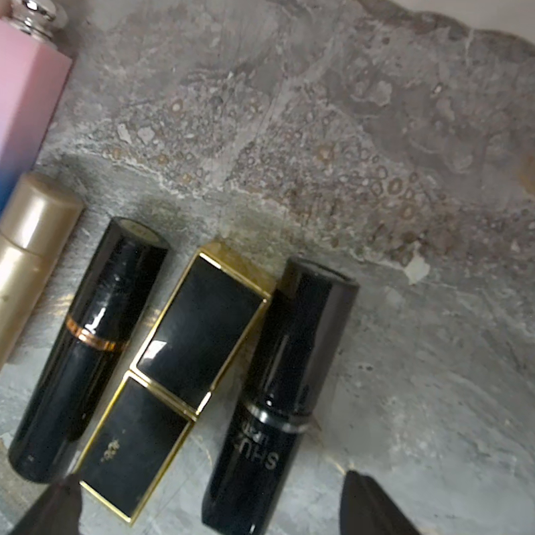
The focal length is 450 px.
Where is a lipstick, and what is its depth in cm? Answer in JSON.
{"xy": [315, 294], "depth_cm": 11.5}
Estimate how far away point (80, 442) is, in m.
0.145
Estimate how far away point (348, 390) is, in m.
0.133
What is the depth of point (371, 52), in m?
0.122
